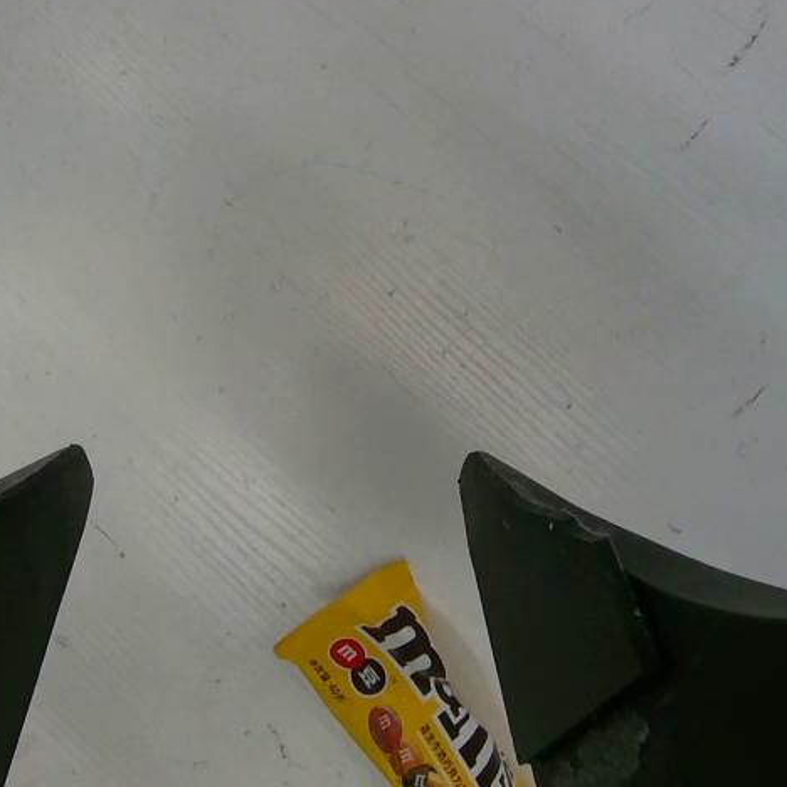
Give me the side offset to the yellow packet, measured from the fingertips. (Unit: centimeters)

Estimate: 2.9 centimeters to the right.

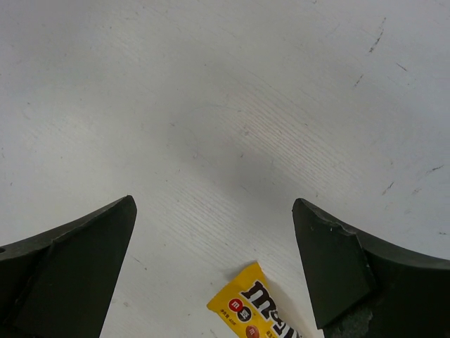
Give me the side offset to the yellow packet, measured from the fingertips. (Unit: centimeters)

Estimate: 2.4 centimeters to the right.

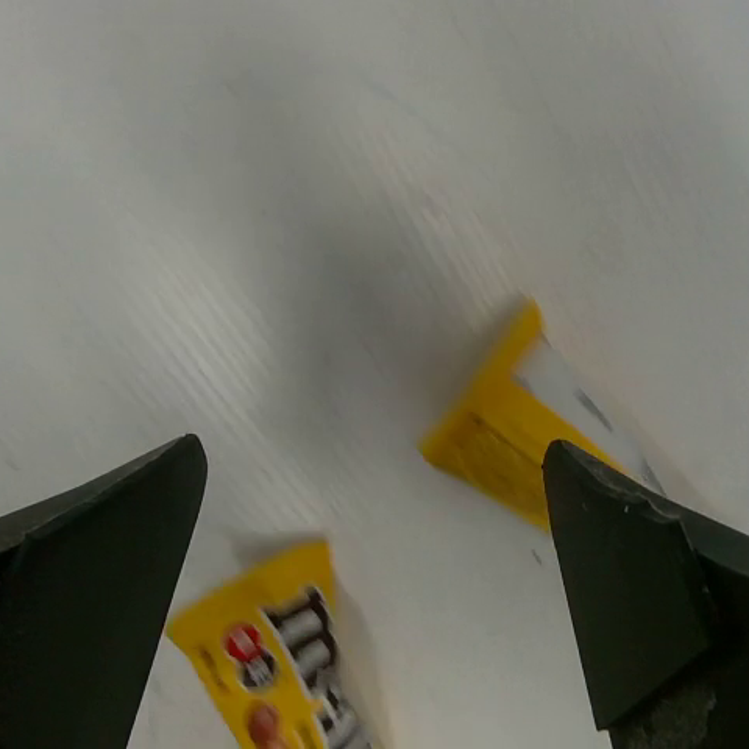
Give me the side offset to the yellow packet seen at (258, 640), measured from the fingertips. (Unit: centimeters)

Estimate: 4.0 centimeters to the left.

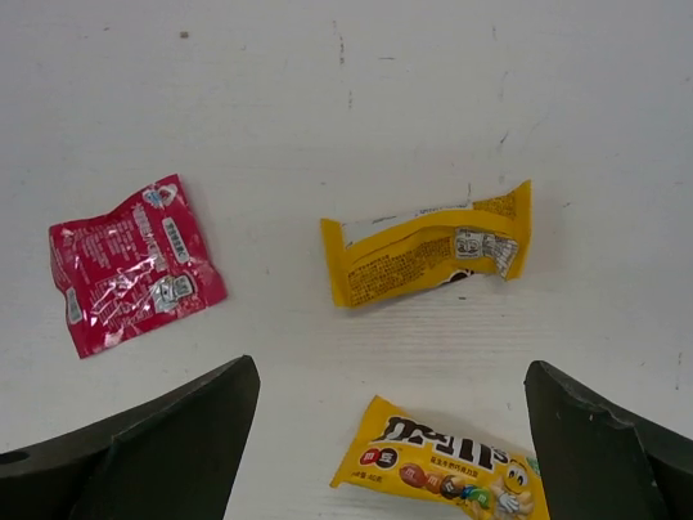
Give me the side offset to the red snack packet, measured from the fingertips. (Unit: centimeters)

Estimate: 17.5 centimeters to the left.

